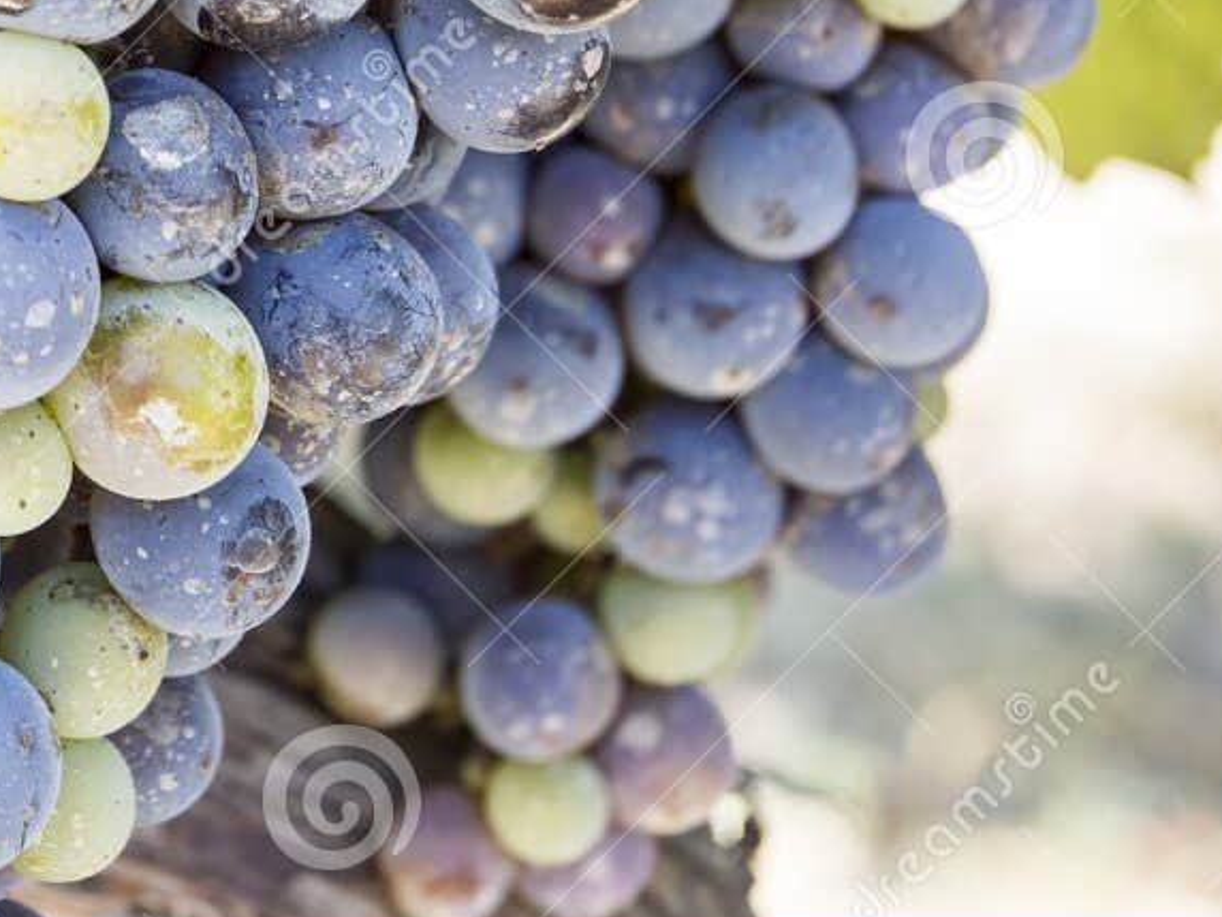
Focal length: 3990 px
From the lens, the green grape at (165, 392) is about 25 centimetres away.
